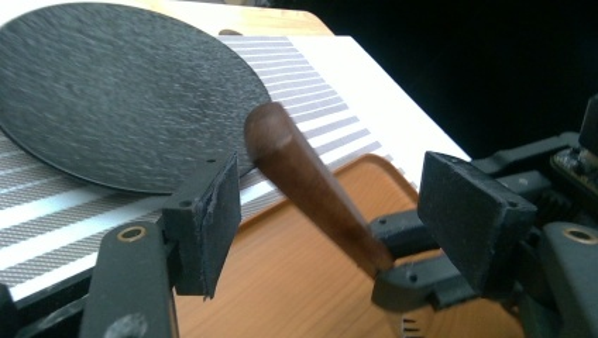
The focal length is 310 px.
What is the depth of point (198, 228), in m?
0.069
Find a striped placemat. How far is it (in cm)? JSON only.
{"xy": [58, 211], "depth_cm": 18.3}
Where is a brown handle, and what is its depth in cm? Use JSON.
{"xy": [282, 155], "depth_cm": 7.1}
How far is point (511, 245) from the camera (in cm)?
7.0
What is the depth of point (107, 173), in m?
0.190
